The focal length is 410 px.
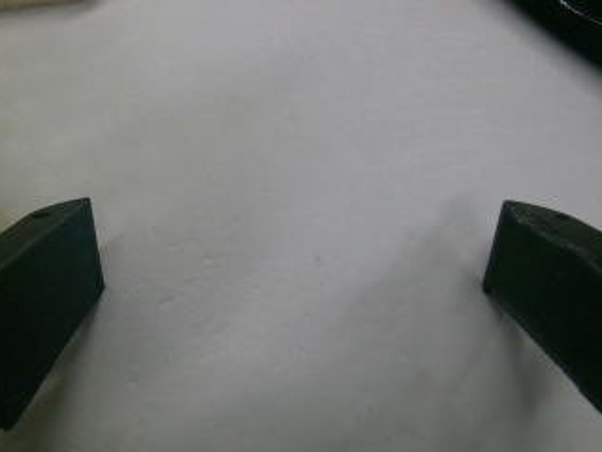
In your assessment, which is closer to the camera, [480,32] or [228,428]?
[228,428]

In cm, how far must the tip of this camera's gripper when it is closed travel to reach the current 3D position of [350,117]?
3.7

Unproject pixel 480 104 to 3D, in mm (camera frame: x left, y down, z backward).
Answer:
(-54, -37, -128)

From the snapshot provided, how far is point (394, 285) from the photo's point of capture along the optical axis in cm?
10.1

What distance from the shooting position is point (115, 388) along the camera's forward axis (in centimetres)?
8.4

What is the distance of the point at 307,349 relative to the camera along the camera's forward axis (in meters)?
0.092

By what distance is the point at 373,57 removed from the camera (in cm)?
13.1

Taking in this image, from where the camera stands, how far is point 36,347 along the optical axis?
64 millimetres

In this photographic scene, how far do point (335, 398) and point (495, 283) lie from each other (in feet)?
0.145

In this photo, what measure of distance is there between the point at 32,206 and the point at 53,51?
0.053m

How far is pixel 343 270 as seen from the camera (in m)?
0.101

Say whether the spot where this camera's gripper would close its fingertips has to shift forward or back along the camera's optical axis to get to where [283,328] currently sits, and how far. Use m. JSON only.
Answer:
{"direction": "back", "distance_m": 0.019}

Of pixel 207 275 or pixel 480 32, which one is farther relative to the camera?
pixel 480 32

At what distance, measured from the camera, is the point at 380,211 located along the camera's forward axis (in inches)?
4.27

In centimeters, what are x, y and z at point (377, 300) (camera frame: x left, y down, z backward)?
(-1.8, 1.8, -9.9)

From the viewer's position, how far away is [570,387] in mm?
95

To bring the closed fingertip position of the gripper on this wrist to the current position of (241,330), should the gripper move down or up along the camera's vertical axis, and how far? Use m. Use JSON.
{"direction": "down", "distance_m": 0.022}

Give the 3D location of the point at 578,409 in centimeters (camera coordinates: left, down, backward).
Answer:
(-6.0, 4.0, -9.3)

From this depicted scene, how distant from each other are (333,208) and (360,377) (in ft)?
0.137

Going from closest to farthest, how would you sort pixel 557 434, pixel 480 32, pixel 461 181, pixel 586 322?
pixel 586 322, pixel 557 434, pixel 461 181, pixel 480 32

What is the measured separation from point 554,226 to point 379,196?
0.142ft

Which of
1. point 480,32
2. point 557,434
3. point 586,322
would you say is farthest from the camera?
point 480,32

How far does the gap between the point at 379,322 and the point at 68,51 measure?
12.0 centimetres

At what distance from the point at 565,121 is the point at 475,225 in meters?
0.049

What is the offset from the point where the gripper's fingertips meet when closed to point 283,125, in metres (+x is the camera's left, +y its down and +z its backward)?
(0.006, -0.031, -0.005)

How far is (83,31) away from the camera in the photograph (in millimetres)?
124

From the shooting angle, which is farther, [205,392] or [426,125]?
[426,125]
